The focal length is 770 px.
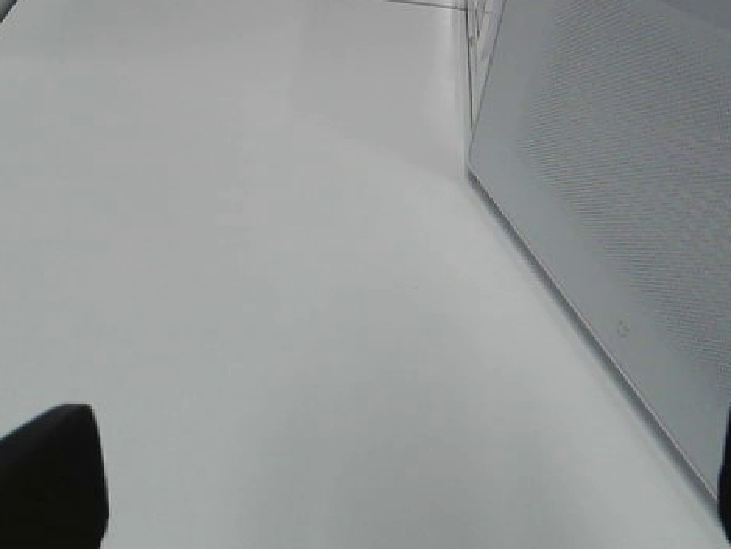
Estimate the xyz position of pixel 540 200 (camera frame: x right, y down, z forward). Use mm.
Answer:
(106, -45, 458)

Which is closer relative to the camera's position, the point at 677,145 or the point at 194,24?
the point at 677,145

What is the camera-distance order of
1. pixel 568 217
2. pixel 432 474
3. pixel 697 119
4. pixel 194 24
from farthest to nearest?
pixel 194 24, pixel 568 217, pixel 432 474, pixel 697 119

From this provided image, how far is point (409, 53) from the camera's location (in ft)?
2.05

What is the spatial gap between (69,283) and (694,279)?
0.33m

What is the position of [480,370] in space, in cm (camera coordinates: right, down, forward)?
(6.3, 5.3, 42.1)

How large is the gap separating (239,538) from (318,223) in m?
0.20

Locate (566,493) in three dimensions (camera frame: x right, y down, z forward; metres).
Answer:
(0.098, 0.107, 0.375)

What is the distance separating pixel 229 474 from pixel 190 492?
1.9 centimetres

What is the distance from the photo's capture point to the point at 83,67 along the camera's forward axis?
0.58 metres

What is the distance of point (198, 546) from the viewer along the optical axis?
0.35 metres

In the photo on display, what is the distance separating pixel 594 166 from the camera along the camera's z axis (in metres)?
0.40

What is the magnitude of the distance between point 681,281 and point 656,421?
89 mm

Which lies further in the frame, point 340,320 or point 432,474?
point 340,320

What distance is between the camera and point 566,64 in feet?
1.32

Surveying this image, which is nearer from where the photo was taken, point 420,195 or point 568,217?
point 568,217

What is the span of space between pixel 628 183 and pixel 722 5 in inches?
3.94

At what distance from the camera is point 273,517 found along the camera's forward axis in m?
0.36

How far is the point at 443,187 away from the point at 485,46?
0.10m

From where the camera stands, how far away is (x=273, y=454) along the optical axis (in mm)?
378

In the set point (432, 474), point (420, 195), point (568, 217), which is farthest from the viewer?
point (420, 195)

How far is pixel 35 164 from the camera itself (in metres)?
0.51

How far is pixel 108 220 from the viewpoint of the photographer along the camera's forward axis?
475 mm
